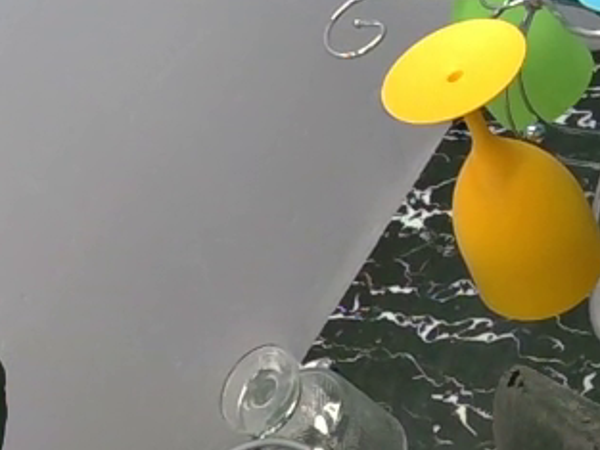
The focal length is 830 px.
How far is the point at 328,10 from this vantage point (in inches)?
34.59

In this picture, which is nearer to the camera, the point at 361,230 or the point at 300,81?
the point at 300,81

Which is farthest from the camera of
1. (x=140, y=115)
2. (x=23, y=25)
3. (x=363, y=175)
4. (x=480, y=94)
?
(x=363, y=175)

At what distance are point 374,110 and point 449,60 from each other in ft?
1.614

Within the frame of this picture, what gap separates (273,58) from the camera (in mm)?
834

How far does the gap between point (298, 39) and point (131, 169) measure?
0.766ft

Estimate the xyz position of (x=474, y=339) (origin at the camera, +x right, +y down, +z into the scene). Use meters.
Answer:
(0.158, 0.106, 0.759)

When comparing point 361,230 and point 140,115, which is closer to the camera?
point 140,115

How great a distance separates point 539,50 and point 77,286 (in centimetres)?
41.6

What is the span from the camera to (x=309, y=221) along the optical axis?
87.8 cm

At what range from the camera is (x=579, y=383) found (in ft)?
2.187

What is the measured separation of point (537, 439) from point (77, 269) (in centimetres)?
62.4

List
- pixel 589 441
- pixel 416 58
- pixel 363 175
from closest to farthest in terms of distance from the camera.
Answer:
pixel 589 441 → pixel 416 58 → pixel 363 175

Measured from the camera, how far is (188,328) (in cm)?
78.5

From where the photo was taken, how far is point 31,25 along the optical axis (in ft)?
2.203

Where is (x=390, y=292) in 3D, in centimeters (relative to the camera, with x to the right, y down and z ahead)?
(9.2, 7.1, 86.6)

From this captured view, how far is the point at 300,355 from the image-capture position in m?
0.881

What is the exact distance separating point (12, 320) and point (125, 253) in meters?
0.118

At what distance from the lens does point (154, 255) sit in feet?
2.487

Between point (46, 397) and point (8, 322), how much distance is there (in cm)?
7.5

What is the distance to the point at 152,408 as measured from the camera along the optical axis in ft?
2.501

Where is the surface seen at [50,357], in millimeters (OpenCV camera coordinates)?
(-214, 113, 694)

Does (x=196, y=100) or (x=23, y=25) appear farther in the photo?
(x=196, y=100)
